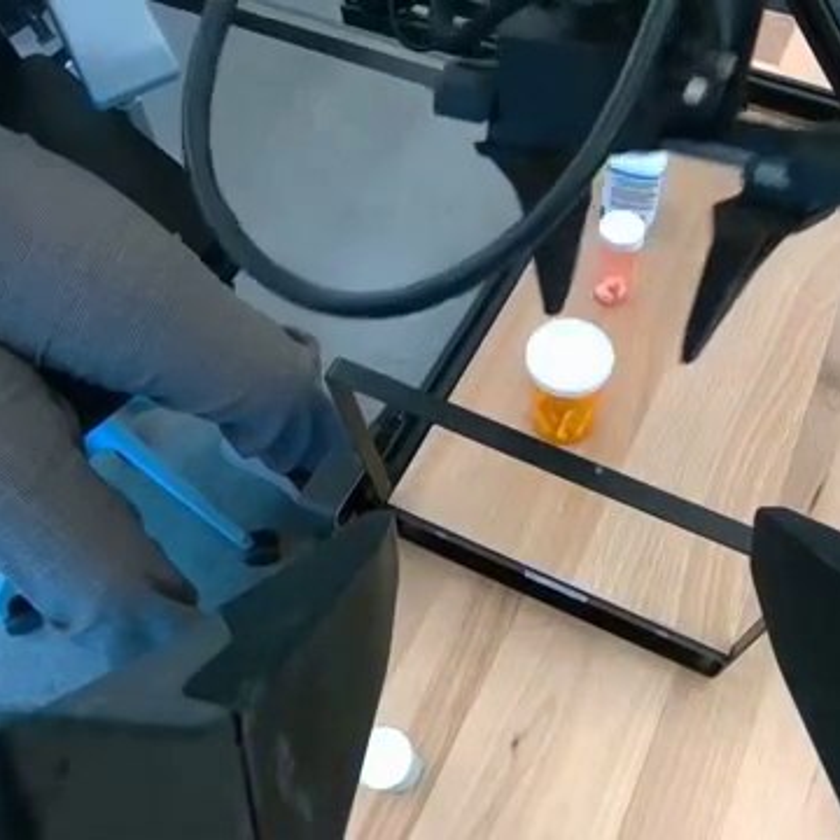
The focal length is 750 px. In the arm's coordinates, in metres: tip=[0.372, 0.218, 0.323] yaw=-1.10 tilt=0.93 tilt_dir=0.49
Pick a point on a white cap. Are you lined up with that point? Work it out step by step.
White cap: at (568, 386)
Spot straight below the gripper: (557, 789)
Gap right in the image: about 0.008 m
Gap up in the image: about 0.172 m
Image right, in the arm's axes = (cos(yaw), sin(yaw)) = (cos(-1.10), sin(-1.10)) = (0.454, -0.891)
Image up, in the arm's axes = (-sin(yaw), cos(yaw)) = (0.891, 0.454)
Move = gap right * image right + gap up * image up = 0.008 * (0.454, -0.891) + 0.172 * (0.891, 0.454) = (0.157, 0.071) m
New position = tip + move = (0.372, 0.218) + (0.157, 0.071) = (0.529, 0.289) m
Length of the move = sqrt(0.157^2 + 0.071^2) = 0.172 m
Lined up (within 0.02 m)? 0.172 >= 0.02, so no
